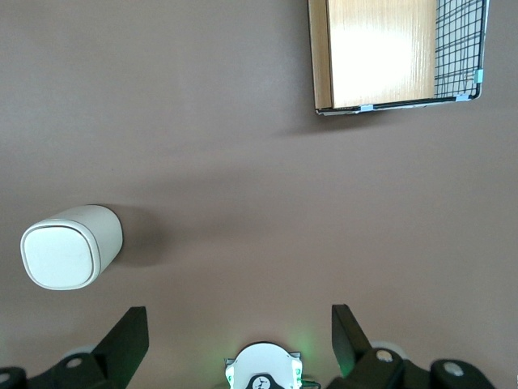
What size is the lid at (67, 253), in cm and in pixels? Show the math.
Physical span ≈ 13.1 cm
Edge pixels: (22, 258), (98, 251)
Span in pixels = sqrt((98 - 22)^2 + (258 - 251)^2) = 76 px
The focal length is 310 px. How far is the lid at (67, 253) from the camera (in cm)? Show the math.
Distance = focal length * physical span / span in pixels = 310 * 13.1 / 76 = 53.4 cm
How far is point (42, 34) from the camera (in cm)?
57.9
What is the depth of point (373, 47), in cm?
44.8
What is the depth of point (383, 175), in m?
0.656
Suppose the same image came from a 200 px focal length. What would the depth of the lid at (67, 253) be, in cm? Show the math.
Distance = focal length * physical span / span in pixels = 200 * 13.1 / 76 = 34.5 cm
